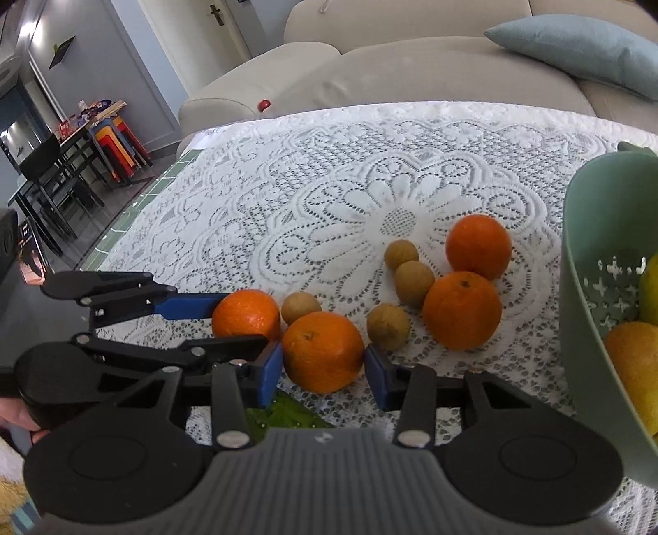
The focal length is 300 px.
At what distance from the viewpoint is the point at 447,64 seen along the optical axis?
475 mm

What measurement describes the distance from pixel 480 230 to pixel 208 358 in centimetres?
16.8

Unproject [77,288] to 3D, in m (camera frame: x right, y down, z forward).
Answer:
(-0.163, 0.007, 0.155)

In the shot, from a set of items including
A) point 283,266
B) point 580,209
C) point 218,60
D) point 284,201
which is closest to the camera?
point 580,209

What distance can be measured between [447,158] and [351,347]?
24.4 centimetres

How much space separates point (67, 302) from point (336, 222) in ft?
0.736

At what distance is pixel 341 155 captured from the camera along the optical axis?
0.351m

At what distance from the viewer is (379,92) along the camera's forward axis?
0.471 m

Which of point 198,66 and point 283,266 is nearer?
point 283,266

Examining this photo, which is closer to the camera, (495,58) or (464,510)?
(464,510)

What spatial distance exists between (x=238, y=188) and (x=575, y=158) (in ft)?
1.342

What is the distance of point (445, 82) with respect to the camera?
16.87 inches

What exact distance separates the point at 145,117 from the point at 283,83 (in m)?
1.942

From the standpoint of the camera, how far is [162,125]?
1979 millimetres

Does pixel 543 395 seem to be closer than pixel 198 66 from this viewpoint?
Yes

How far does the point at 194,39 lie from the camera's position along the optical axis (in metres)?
1.798

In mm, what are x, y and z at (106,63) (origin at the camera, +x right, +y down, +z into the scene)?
(-1724, -1690, 1510)

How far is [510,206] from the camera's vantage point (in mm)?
217

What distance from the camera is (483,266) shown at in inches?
6.46

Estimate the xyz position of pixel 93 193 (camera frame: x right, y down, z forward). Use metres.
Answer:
(-2.211, -0.802, 2.254)

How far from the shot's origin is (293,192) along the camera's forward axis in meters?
0.329

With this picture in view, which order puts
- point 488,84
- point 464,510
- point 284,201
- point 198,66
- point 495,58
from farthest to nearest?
1. point 198,66
2. point 495,58
3. point 488,84
4. point 284,201
5. point 464,510

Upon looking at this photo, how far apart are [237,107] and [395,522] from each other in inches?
32.88
